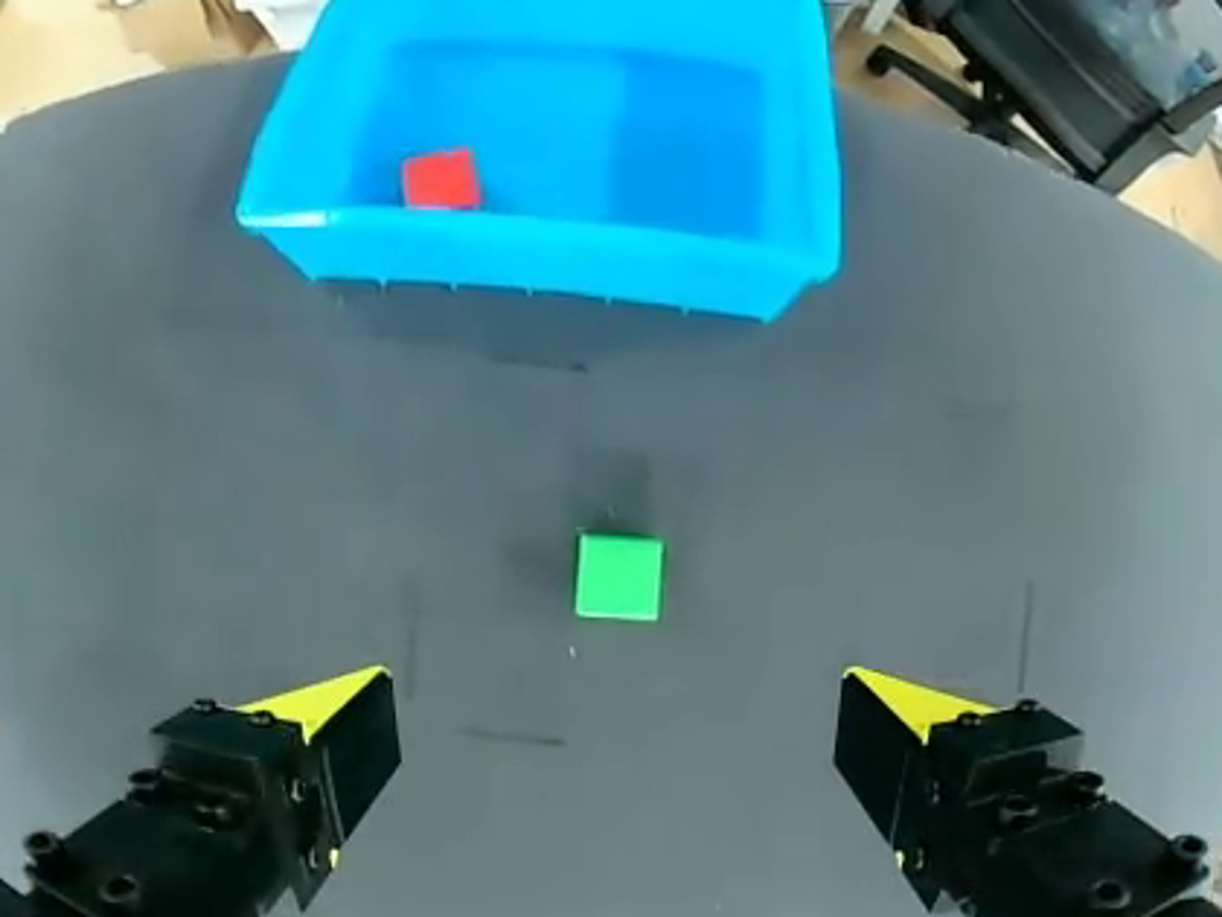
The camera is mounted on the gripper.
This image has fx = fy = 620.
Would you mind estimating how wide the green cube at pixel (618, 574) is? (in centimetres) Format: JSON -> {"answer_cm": 3.2}
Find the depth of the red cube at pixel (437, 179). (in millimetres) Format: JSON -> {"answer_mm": 226}
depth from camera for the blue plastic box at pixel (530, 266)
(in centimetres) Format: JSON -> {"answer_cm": 22.6}
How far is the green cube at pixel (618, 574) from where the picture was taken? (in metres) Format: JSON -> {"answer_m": 0.218}
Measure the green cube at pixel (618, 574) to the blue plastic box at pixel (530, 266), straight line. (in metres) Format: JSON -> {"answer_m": 0.121}
